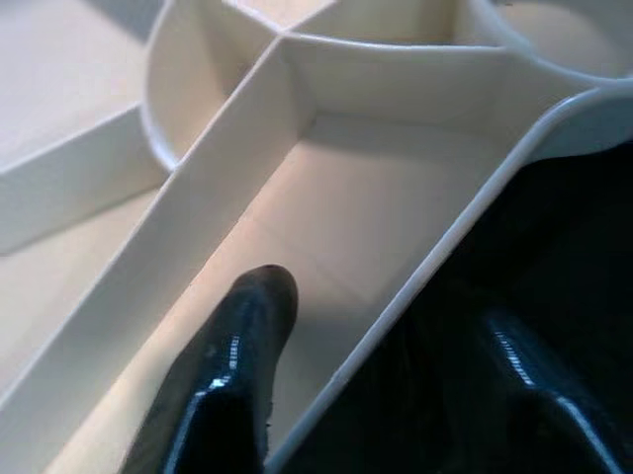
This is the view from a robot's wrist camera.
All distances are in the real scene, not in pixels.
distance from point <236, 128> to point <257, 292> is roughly 6.0 centimeters
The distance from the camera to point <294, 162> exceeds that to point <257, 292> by 5.3 centimeters.
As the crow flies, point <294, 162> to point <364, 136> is 2.4 centimeters.
